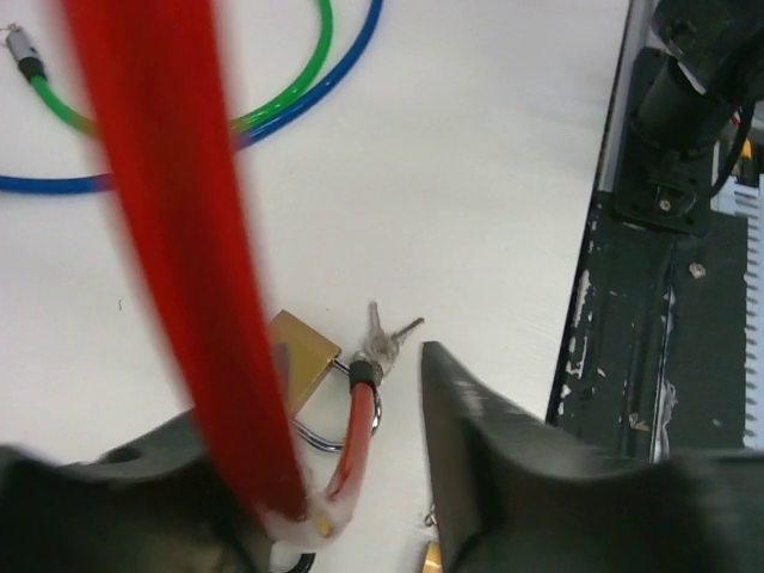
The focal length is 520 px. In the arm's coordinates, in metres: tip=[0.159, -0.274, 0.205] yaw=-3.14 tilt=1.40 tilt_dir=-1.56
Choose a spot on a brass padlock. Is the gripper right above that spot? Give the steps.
Brass padlock: at (314, 351)
Going straight down, the gripper lands at: (375, 474)
Offset right in the image ≈ -0.038 m
Offset up in the image ≈ 0.075 m
Image right, in the arm's axes = (cos(yaw), sin(yaw)) = (cos(-3.14), sin(-3.14)) = (-1.000, -0.002)
Image up, in the arm's axes = (-sin(yaw), cos(yaw)) = (0.002, -1.000)
Move = offset right × image right + offset up × image up = -0.038 × (-1.000, -0.002) + 0.075 × (0.002, -1.000) = (0.038, -0.075) m
Target = tip + move = (0.159, -0.274) + (0.038, -0.075) = (0.197, -0.349) m
Distance to move = √(0.038² + (-0.075)²) = 0.084 m
Lined up (within 0.02 m)? 0.084 ≥ 0.02, so no
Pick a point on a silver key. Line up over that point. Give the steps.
Silver key: at (381, 345)
Going straight down, the gripper lands at: (375, 474)
Offset right in the image ≈ 0.006 m
Offset up in the image ≈ 0.083 m
Image right, in the arm's axes = (cos(yaw), sin(yaw)) = (cos(-3.14), sin(-3.14)) = (-1.000, -0.002)
Image up, in the arm's axes = (-sin(yaw), cos(yaw)) = (0.002, -1.000)
Move = offset right × image right + offset up × image up = 0.006 × (-1.000, -0.002) + 0.083 × (0.002, -1.000) = (-0.006, -0.083) m
Target = tip + move = (0.159, -0.274) + (-0.006, -0.083) = (0.153, -0.357) m
Distance to move = √((-0.006)² + (-0.083)²) = 0.083 m
Lined up to begin with (within 0.02 m)? 0.083 ≥ 0.02, so no
